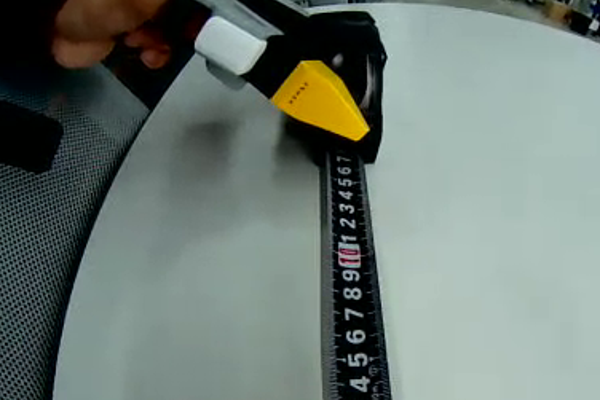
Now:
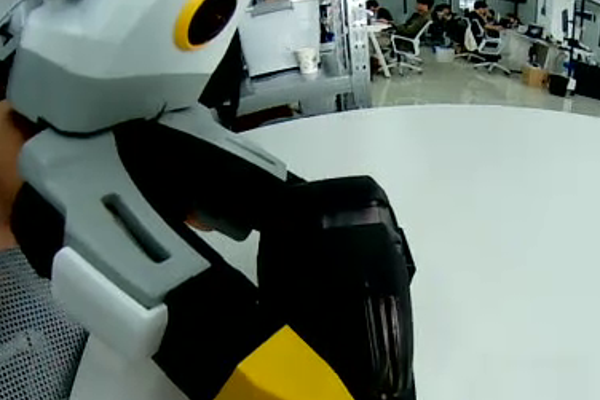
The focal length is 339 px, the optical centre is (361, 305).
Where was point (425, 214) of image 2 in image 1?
[407, 65]
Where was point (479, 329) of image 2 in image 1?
[433, 121]
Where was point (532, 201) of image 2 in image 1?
[494, 69]
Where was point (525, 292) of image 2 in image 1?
[472, 110]
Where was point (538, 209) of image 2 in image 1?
[498, 74]
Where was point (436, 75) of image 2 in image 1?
out of view
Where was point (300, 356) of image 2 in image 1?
[318, 66]
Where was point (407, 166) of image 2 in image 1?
[400, 39]
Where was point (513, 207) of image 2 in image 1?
[477, 70]
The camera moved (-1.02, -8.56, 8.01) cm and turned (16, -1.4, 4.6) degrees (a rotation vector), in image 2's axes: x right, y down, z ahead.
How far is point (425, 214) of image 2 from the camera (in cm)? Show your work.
Same point in image 1: (407, 65)
Lens distortion: too large to triangulate
Depth by eye ≈ 23.1 cm
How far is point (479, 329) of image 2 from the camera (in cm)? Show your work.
Same point in image 1: (433, 121)
Lens distortion: too large to triangulate
Depth by eye ≈ 16.4 cm
